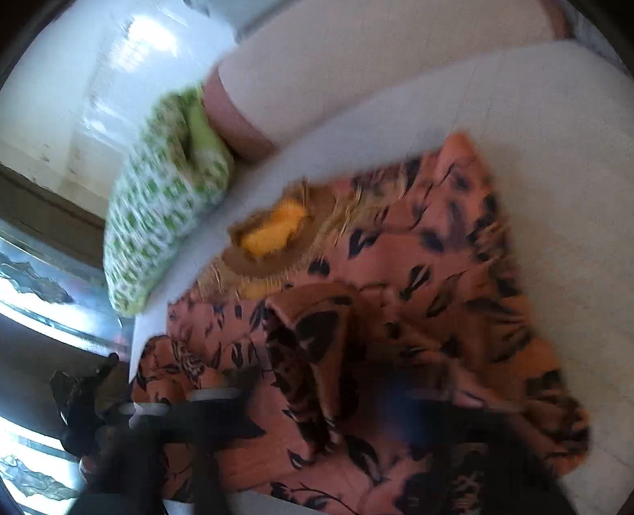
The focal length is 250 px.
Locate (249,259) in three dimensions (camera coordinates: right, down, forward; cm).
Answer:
(-7.6, 0.1, 27.5)

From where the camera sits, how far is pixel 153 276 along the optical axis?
466 mm

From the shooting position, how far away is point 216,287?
0.296 metres

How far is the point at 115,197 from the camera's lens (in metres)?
0.423

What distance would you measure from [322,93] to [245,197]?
0.707 feet

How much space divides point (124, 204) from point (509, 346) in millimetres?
601

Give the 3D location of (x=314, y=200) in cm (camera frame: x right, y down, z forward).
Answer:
(-0.2, -5.8, 24.8)

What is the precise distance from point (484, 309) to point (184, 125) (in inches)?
22.47

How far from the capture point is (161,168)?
351 mm

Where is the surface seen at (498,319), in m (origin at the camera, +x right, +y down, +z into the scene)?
(0.092, 0.029, 0.099)

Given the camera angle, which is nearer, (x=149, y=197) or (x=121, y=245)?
(x=149, y=197)

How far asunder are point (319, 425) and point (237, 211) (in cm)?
36.0

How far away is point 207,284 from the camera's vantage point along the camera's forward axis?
0.310 metres

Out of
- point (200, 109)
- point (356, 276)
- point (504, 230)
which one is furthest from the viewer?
point (200, 109)

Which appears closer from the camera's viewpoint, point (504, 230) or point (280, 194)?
point (504, 230)

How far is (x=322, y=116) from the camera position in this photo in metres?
0.368

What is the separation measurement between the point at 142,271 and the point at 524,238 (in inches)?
23.83

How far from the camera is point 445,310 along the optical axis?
12.2 cm

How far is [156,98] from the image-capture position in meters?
0.535

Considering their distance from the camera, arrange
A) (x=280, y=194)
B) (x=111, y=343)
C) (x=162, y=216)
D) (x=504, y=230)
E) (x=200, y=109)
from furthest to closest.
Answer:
(x=111, y=343) > (x=200, y=109) > (x=162, y=216) > (x=280, y=194) > (x=504, y=230)

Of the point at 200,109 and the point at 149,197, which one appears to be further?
the point at 200,109

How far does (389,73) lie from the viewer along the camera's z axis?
0.297 m

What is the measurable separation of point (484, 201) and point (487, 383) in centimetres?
10.2
